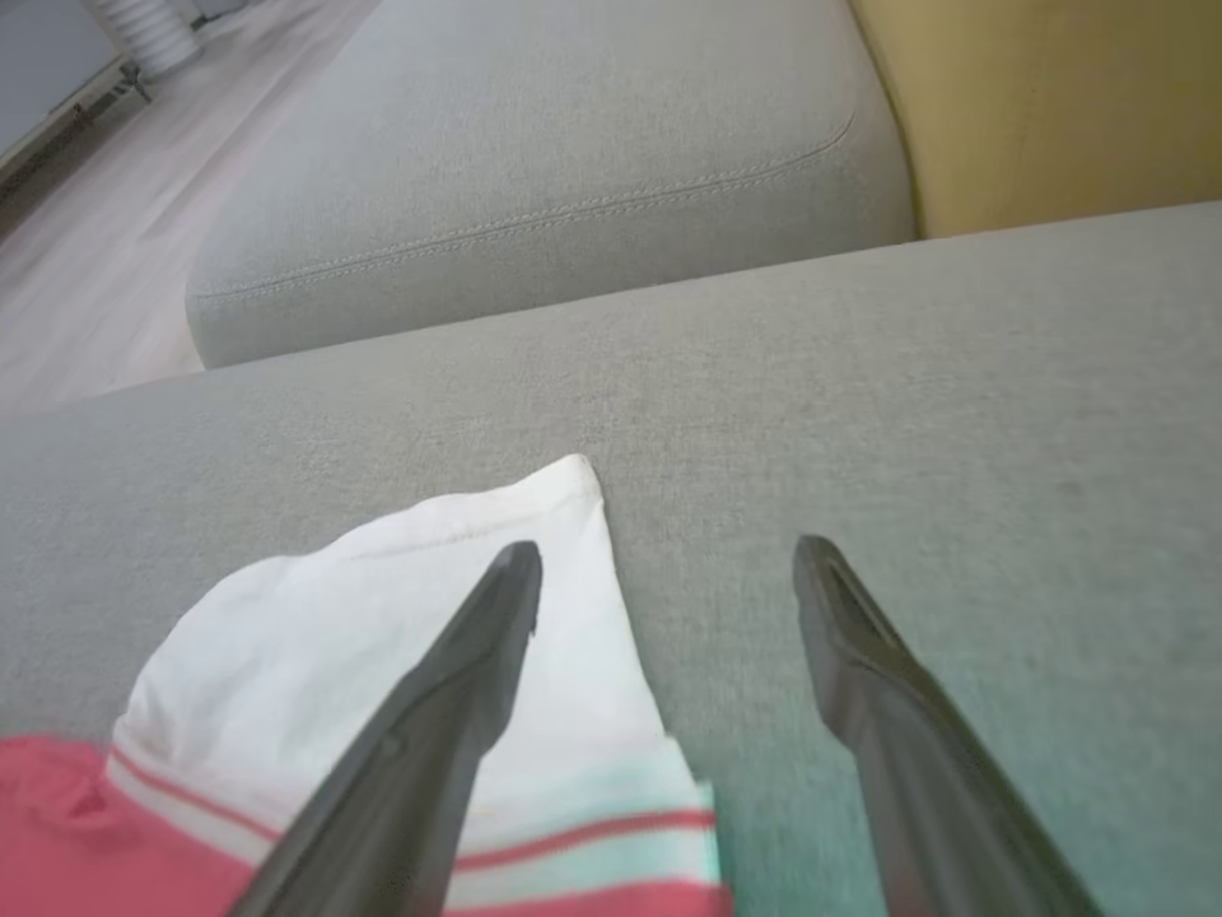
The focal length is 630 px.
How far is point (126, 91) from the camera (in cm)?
230.4
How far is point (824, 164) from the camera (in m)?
0.382
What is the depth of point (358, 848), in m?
0.058
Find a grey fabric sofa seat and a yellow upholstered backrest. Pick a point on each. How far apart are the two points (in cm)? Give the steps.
Grey fabric sofa seat: at (540, 150), depth ≈ 40.9 cm
Yellow upholstered backrest: at (1083, 106), depth ≈ 28.3 cm
Gap across the image ≈ 28.0 cm
Depth gap = 40.9 − 28.3 = 12.6 cm
Total distance = √(gap across the image² + depth gap²) = √(28.0² + 12.6²) = 30.7 cm
